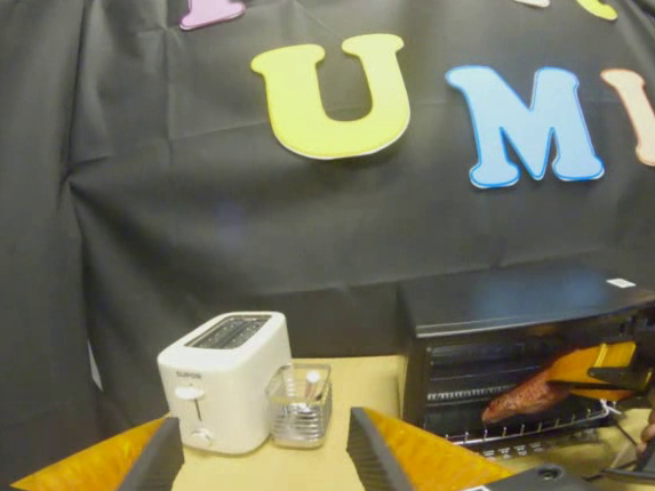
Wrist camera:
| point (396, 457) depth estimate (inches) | 4.0 |
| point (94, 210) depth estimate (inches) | 29.5 |
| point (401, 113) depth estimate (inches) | 29.3 |
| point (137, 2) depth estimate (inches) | 30.6 |
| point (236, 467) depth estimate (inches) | 16.0 |
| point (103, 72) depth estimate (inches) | 29.8 |
